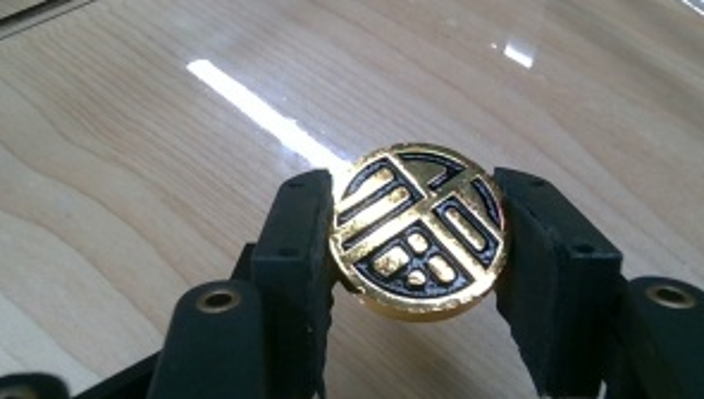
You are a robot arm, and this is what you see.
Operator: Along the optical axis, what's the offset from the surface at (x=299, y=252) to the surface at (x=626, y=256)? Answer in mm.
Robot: 69
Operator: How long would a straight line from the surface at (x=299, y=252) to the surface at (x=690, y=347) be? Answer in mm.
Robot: 48
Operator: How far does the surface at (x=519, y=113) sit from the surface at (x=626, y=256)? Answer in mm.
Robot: 53
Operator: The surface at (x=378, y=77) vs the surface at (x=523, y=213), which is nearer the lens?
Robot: surface at (x=523, y=213)
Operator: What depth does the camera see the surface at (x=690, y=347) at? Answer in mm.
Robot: 57
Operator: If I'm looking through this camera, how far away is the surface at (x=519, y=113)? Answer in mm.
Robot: 163
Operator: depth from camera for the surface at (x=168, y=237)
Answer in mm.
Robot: 148
